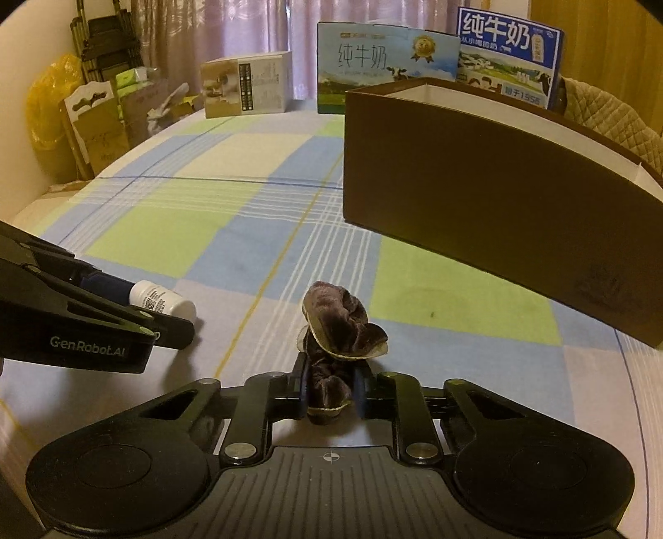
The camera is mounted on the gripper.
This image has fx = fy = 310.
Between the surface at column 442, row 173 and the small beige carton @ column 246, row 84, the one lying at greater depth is the small beige carton @ column 246, row 84.
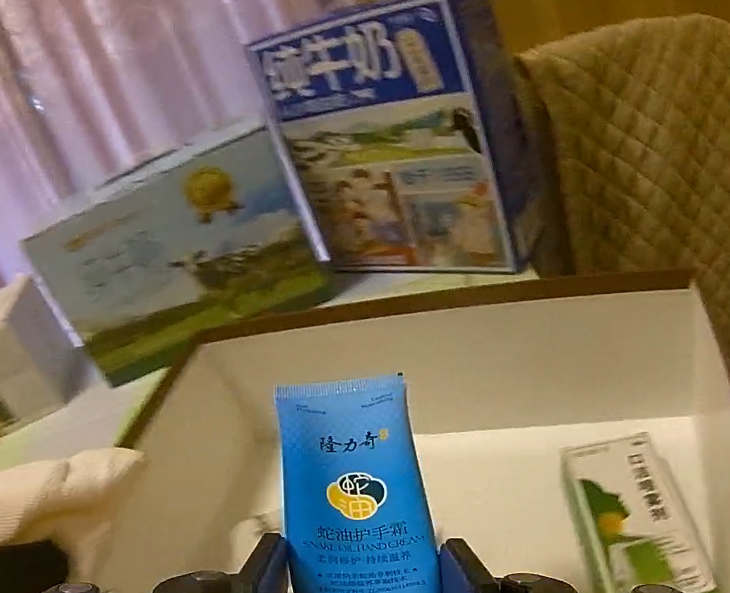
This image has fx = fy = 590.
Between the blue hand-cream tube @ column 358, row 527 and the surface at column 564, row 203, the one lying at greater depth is the surface at column 564, row 203.
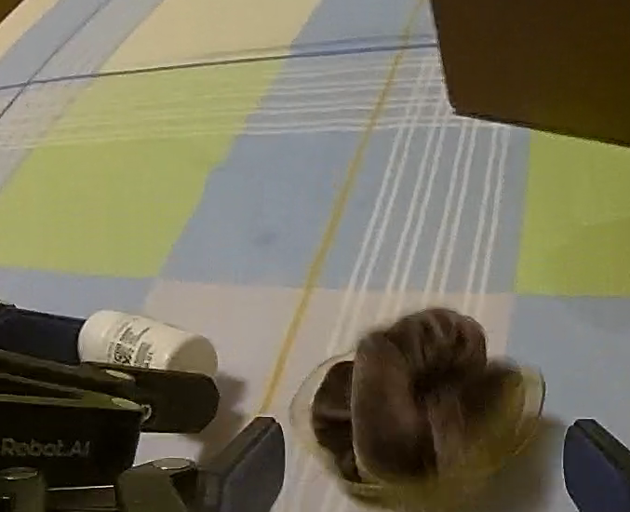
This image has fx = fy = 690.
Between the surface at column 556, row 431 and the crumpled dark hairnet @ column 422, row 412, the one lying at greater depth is the surface at column 556, row 431.
